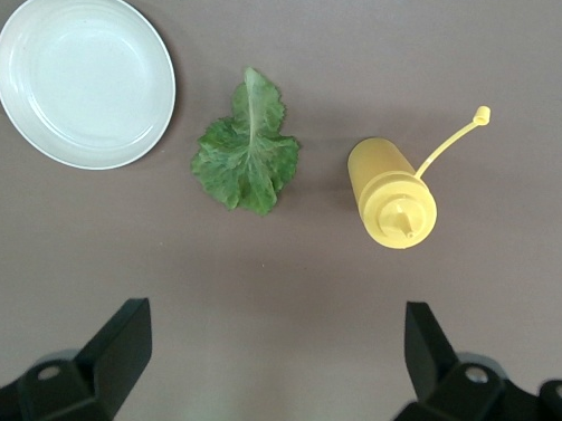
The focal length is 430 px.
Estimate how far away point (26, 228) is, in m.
0.54
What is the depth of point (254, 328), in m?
0.58
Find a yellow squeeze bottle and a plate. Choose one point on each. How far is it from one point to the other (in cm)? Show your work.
Yellow squeeze bottle: at (396, 202), depth ≈ 34.7 cm
Plate: at (86, 74), depth ≈ 48.9 cm
Gap in the image plane ≈ 34.9 cm
Depth gap = 48.9 − 34.7 = 14.2 cm
Straight-line distance = √(gap in the image plane² + depth gap²) = √(34.9² + 14.2²) = 37.7 cm
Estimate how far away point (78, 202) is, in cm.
53.3
